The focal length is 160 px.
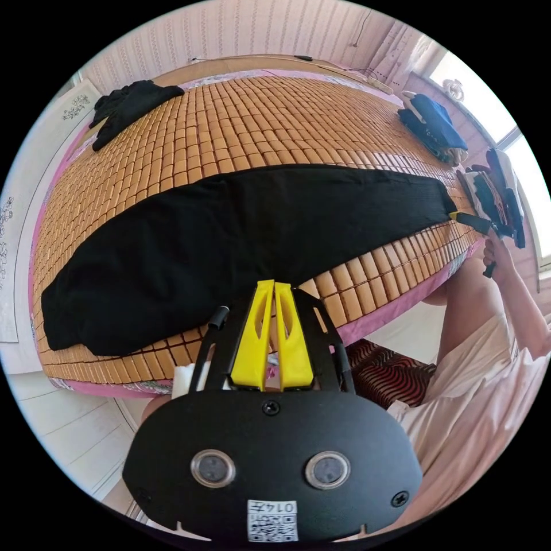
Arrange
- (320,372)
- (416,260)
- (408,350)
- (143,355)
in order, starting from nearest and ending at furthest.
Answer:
1. (320,372)
2. (143,355)
3. (416,260)
4. (408,350)

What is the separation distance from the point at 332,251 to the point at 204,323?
8.37 inches

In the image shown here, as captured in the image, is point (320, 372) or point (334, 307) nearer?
point (320, 372)

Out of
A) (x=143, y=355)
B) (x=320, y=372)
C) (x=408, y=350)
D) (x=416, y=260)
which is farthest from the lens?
(x=408, y=350)

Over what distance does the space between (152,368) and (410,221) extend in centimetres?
57.0

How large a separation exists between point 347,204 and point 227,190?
0.21m

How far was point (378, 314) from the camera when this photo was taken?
0.26 metres

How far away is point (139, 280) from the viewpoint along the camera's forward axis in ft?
0.64

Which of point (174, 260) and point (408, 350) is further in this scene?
point (408, 350)

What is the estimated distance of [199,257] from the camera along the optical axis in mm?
210

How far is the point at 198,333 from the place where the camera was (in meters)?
0.20

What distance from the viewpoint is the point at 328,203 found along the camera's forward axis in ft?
0.81

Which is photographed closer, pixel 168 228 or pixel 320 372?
pixel 320 372

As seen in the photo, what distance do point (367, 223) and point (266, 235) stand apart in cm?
18.1

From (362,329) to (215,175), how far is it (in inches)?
14.93

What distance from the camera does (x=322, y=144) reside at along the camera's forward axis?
29.0 cm

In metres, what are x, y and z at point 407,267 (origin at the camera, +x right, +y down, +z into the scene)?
(0.254, -0.028, 0.255)

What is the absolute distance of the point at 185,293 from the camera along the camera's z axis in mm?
201

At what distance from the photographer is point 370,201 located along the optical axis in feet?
0.86

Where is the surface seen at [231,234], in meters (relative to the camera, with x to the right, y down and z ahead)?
(-0.066, -0.067, 0.219)

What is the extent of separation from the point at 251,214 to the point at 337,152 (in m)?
0.27

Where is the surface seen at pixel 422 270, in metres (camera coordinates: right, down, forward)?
(0.308, -0.025, 0.260)

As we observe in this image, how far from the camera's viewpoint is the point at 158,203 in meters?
0.21
